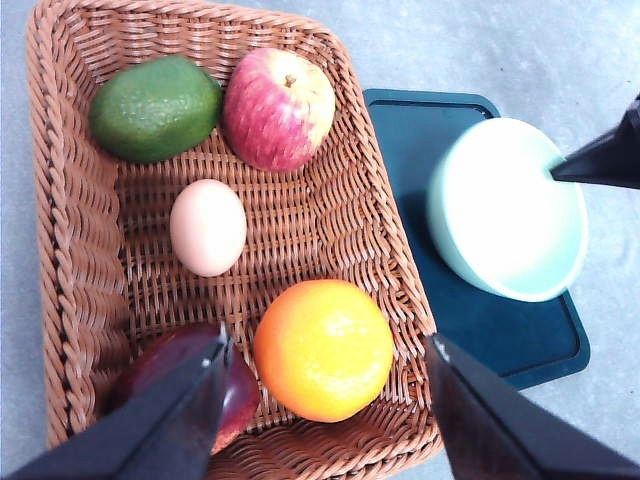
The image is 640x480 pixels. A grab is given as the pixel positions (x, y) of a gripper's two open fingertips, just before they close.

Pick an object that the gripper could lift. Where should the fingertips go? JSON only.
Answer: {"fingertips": [[147, 238], [255, 236]]}

